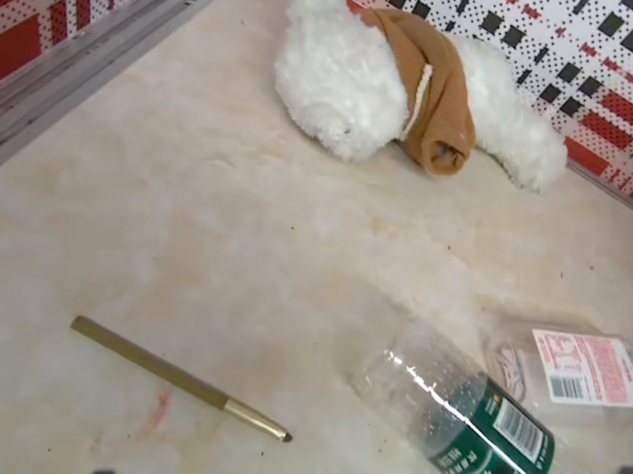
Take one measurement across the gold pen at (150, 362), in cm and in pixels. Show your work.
True size ~ 14.5 cm
Edges: (74, 320), (291, 440)
Size in the image = sqrt((291 - 74)**2 + (440 - 320)**2) = 248 px
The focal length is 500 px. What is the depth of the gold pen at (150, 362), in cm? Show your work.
Depth = focal length * true size / size in the image = 500 * 14.5 / 248 = 29.2 cm
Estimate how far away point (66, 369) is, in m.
0.280
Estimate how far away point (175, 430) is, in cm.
28.5
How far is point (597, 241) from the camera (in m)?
0.541
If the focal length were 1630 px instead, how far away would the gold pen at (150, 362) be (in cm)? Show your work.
Depth = focal length * true size / size in the image = 1630 * 14.5 / 248 = 95.3 cm
